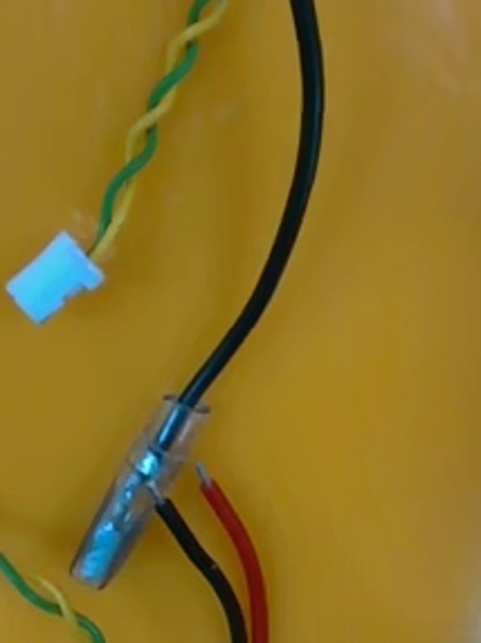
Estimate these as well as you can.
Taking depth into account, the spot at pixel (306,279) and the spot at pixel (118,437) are 1.0 inches apart.
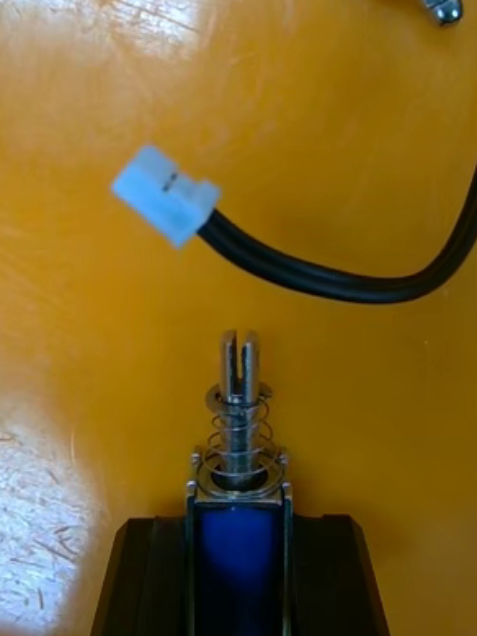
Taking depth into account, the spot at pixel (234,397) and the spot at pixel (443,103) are 2.0 inches apart.
